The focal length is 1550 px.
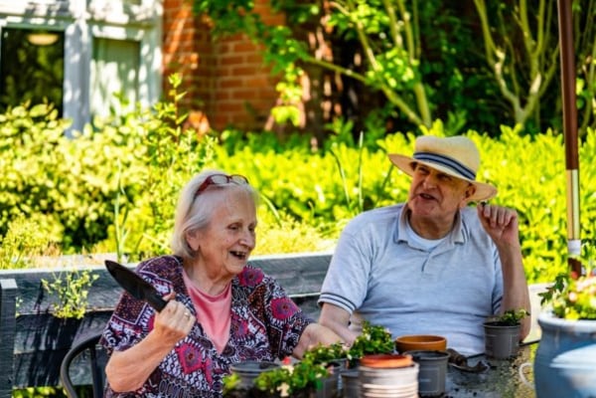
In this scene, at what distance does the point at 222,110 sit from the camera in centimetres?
1118

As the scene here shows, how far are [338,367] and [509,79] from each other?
7.94 metres

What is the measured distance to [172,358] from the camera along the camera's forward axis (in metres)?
4.32

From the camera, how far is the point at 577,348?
3.20 meters

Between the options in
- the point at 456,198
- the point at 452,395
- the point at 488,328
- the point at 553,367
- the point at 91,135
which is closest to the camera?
the point at 553,367

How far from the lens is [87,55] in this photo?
10648mm

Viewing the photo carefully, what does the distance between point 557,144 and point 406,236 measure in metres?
3.19

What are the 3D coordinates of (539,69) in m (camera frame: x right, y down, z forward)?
(1.71, -0.91, 10.94)

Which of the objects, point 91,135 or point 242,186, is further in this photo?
point 91,135

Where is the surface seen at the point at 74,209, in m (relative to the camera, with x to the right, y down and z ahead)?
(-1.24, 0.06, 8.60)

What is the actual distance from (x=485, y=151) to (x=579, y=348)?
16.8 ft

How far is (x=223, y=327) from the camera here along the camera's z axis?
4.56 metres

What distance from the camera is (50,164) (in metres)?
8.54

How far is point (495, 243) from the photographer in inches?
211

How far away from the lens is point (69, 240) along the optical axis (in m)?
8.63

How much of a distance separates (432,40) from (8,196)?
13.2ft

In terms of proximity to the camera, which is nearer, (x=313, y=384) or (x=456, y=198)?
(x=313, y=384)

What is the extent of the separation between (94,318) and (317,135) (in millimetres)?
5094

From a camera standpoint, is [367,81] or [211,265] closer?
[211,265]

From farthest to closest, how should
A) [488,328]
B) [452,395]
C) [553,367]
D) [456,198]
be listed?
[456,198]
[488,328]
[452,395]
[553,367]

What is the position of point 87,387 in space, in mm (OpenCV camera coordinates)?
(-950, 851, 7006)

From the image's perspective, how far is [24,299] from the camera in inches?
239

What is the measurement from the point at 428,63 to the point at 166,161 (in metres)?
3.28
